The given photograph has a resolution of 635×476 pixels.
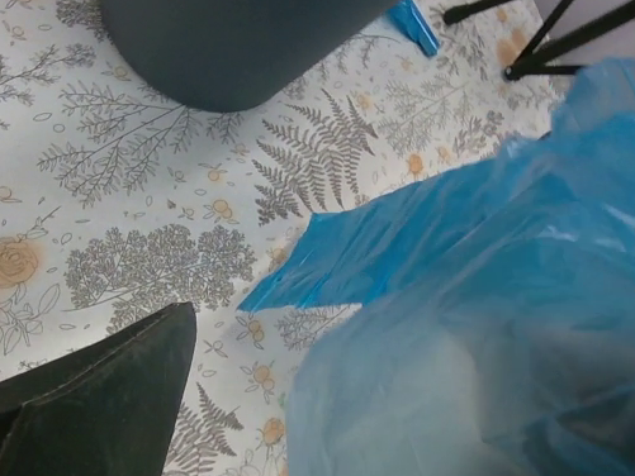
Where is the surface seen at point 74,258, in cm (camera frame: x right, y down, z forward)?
(-15.8, 1.4, 32.8)

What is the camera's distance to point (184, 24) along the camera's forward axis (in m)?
0.294

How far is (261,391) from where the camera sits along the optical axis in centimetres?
37.6

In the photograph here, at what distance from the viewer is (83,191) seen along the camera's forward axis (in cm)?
33.9

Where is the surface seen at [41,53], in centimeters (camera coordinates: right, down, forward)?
(-18.4, -12.3, 34.1)

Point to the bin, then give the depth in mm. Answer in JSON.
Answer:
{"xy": [237, 13], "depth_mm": 268}

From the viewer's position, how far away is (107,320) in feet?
1.088

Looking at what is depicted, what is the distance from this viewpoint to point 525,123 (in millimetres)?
608

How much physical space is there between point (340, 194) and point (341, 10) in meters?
0.200

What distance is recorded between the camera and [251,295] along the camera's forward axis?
1.252 ft

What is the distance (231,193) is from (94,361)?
0.303 metres

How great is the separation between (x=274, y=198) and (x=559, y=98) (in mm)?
464

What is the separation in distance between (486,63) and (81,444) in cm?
60.7

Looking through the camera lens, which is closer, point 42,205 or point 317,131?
point 42,205

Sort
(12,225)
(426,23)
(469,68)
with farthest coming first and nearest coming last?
1. (469,68)
2. (426,23)
3. (12,225)

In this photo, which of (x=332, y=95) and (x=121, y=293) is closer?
(x=121, y=293)

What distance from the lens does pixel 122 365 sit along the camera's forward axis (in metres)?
0.100

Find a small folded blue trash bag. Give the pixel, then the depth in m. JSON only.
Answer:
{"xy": [413, 24], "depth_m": 0.517}

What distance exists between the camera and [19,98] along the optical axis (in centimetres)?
33.0
